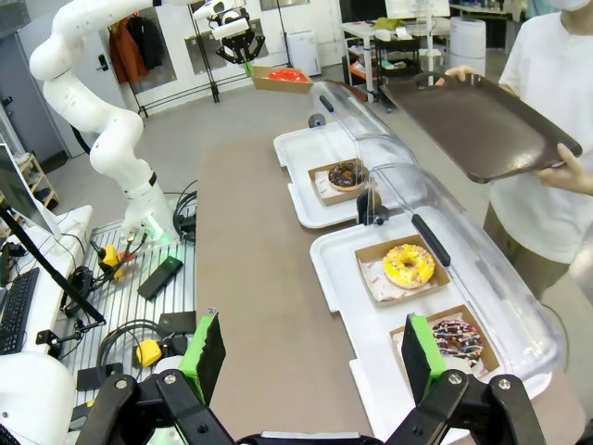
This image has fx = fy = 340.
Q: Give me the range from the camera to pixel (318,357).
A: 530 millimetres.
Q: which is nearer, pixel (403,25) or pixel (95,25)
A: Pixel (95,25).
Q: What's the as-the-crow-flies distance from pixel (318,357) to pixel (132,205)?
A: 770 millimetres.
Q: In this image, is pixel (250,253) over 1000 millimetres away from the camera? Return a boolean.
A: False
Q: Could you estimate how far pixel (385,313) is from the camera?
A: 559 millimetres.
